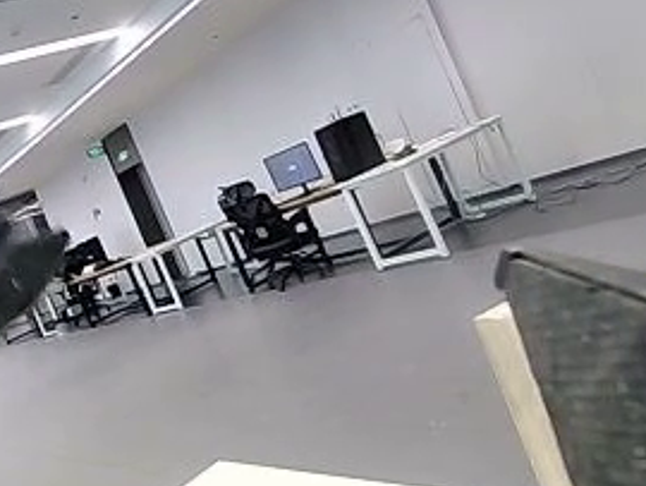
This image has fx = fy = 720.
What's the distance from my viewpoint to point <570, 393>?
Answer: 8.7 cm.
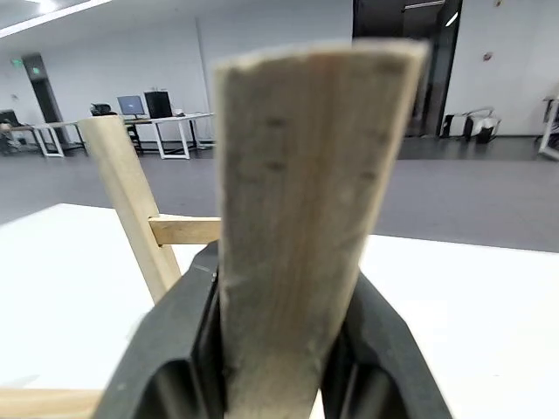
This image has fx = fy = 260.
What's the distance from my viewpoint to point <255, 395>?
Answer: 6.8 cm.
